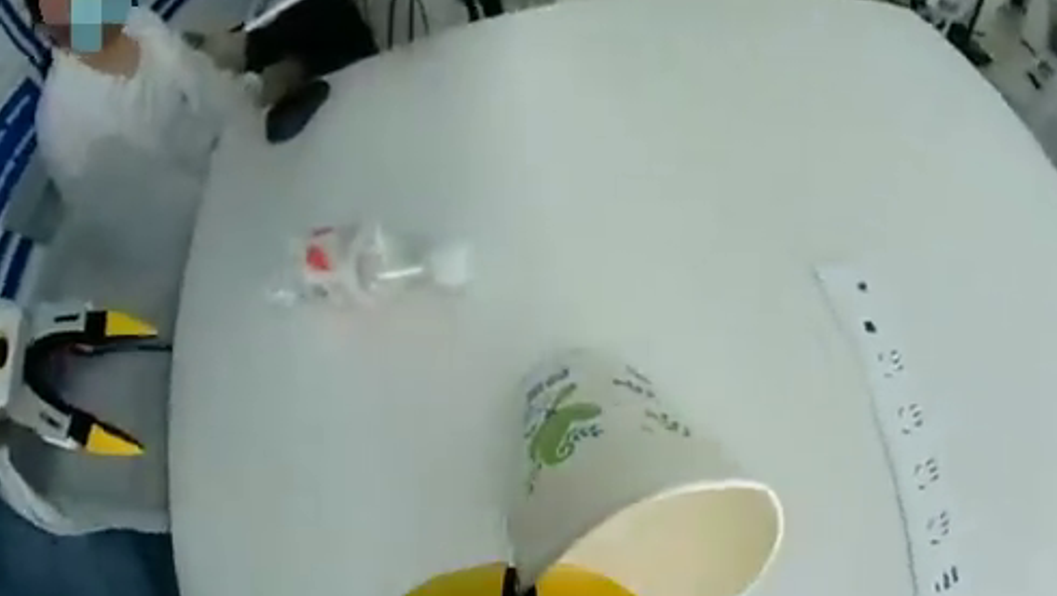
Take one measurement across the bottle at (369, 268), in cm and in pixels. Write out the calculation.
True size ≈ 5.4 cm
Edge pixels: (369, 225), (369, 303)
Apparent size = 303 - 225 = 78 px
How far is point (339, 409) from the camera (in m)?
0.310
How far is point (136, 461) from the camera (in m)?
0.317
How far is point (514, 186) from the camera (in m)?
0.349
